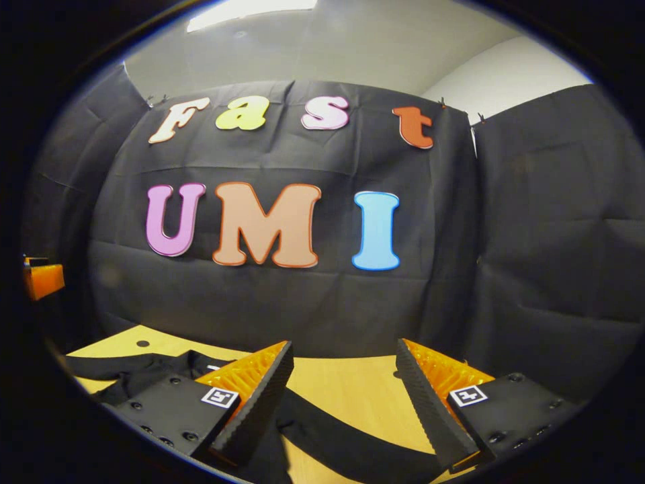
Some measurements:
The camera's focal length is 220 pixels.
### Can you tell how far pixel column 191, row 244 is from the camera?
69.2 cm.

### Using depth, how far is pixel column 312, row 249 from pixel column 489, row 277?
Around 71.0 cm.

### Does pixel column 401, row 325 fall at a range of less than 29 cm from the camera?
no

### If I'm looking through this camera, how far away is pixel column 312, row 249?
Somewhere near 69.8 cm.

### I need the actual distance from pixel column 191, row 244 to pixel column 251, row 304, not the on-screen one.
I get 32.8 cm.

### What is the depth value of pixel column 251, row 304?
Close to 67.3 cm.

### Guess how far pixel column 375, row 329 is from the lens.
Approximately 66.0 cm.

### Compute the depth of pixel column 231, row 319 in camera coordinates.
Its depth is about 66.5 cm.

